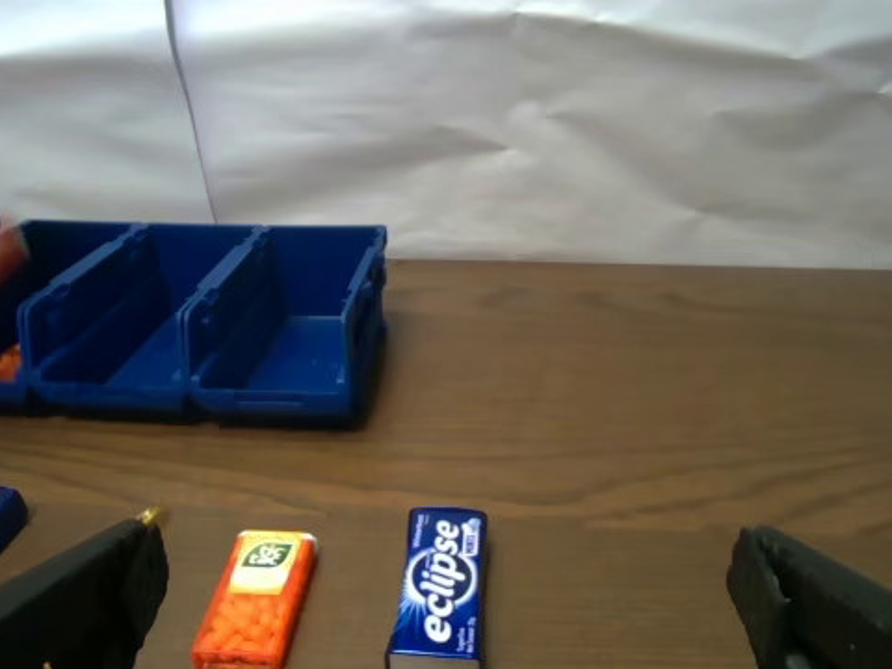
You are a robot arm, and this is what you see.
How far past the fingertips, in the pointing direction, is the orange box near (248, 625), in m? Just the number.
0.091
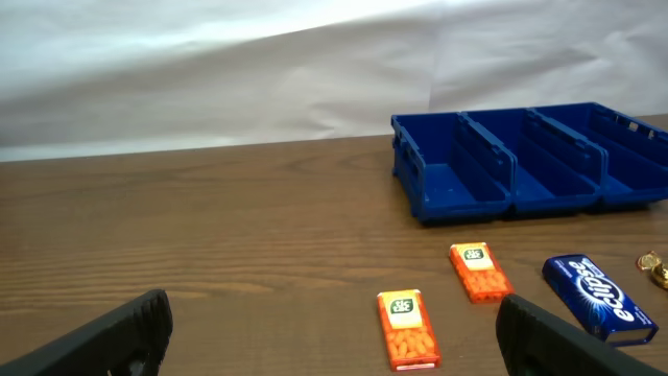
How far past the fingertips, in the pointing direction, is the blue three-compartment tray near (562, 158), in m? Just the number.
0.335
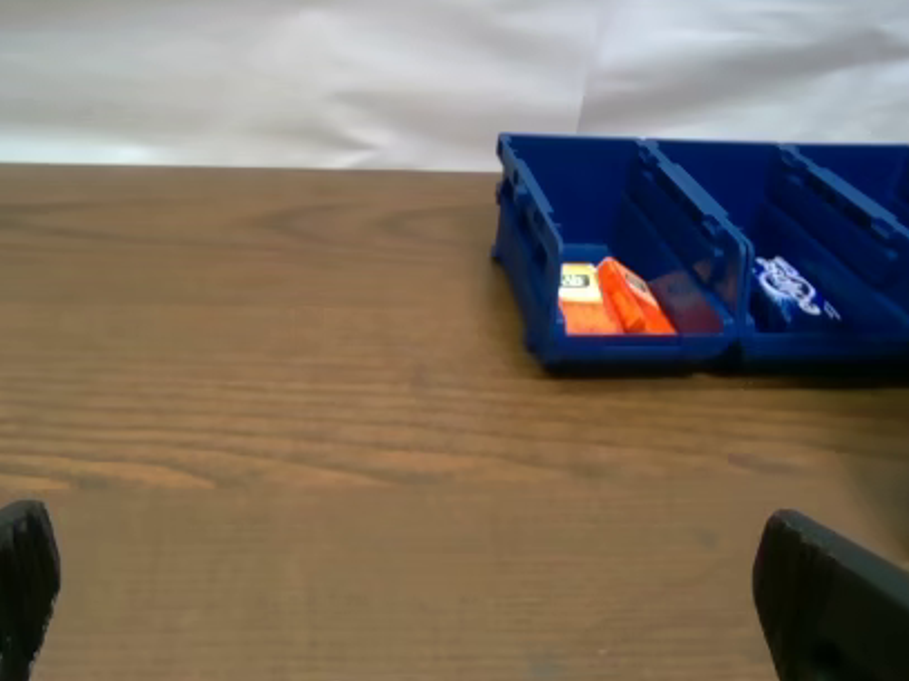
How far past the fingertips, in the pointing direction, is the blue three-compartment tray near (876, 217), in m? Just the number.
0.320
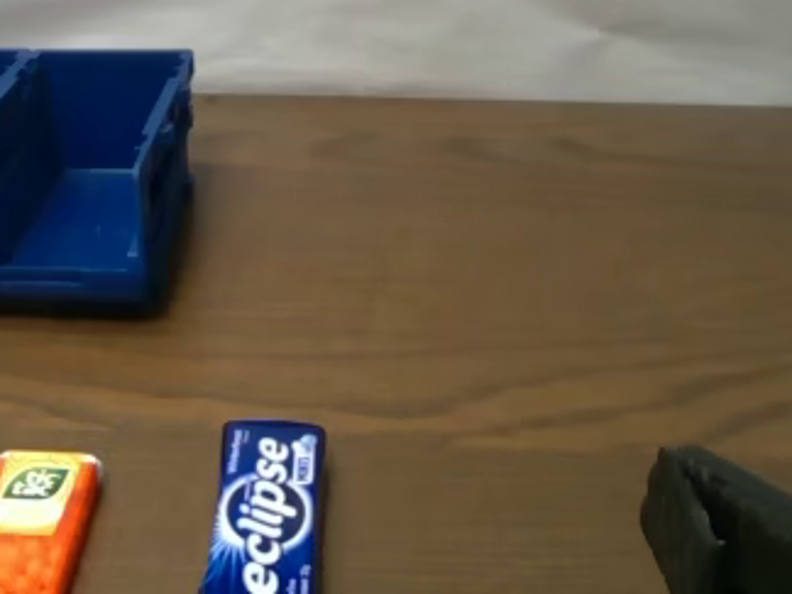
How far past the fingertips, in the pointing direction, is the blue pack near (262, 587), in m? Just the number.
0.078
